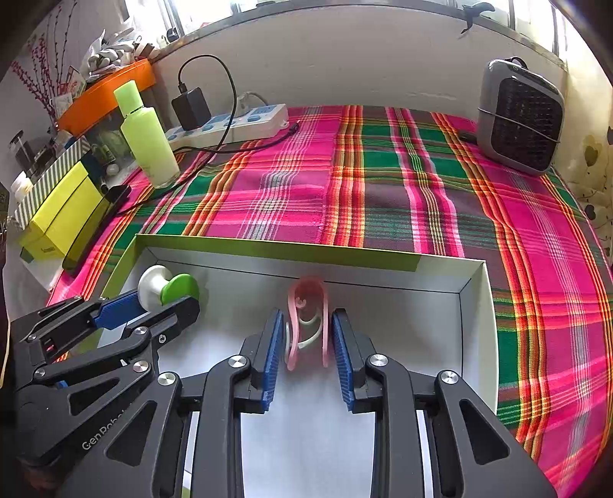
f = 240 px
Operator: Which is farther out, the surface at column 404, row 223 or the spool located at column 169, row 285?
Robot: The surface at column 404, row 223.
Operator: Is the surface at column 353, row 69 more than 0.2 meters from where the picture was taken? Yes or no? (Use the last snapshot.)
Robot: Yes.
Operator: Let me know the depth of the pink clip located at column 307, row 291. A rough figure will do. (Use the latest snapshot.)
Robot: Approx. 0.13 meters.
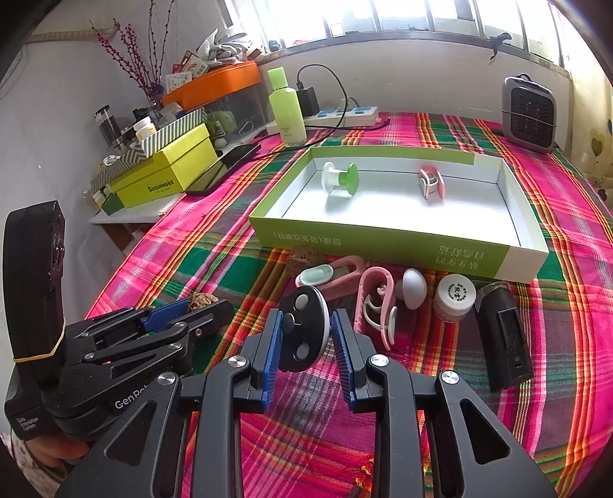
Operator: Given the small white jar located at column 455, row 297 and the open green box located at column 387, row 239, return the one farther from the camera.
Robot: The open green box.
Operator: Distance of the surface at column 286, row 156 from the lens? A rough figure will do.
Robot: Approx. 0.38 meters.
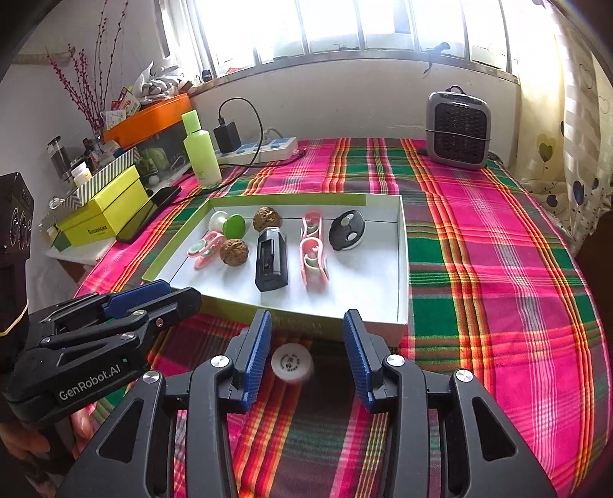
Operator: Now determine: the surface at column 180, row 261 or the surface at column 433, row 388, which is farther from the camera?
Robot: The surface at column 180, row 261.
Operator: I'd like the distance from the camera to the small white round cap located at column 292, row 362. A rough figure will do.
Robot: Approx. 0.14 meters.
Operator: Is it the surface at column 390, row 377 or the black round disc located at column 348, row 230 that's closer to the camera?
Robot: The surface at column 390, row 377.
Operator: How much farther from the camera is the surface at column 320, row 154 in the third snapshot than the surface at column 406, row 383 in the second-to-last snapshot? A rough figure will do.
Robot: 0.37 meters.
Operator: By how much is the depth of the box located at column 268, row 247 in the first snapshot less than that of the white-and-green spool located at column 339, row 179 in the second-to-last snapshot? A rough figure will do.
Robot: 0.11 meters.
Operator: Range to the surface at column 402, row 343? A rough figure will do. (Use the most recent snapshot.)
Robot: Approx. 0.15 meters.
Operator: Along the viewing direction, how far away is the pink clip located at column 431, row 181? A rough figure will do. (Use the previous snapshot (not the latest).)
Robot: Approx. 0.21 meters.
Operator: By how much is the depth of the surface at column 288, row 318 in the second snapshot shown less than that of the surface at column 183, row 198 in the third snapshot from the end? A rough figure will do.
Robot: 0.12 meters.
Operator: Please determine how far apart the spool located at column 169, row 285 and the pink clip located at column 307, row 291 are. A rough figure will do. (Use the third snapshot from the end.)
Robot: Approx. 0.09 meters.
